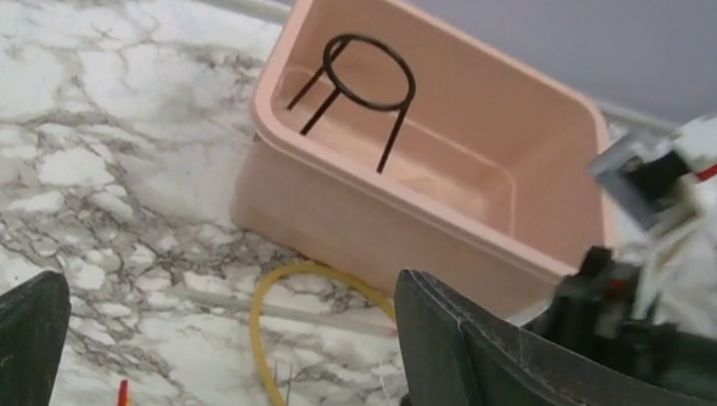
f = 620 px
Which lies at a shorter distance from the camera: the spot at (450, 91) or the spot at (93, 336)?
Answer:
The spot at (93, 336).
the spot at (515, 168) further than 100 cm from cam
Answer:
No.
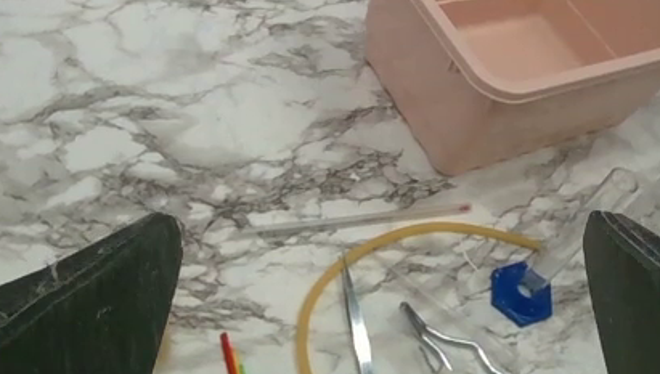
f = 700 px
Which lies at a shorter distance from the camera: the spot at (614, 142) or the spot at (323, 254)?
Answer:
The spot at (323, 254).
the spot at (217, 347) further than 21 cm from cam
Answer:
Yes.
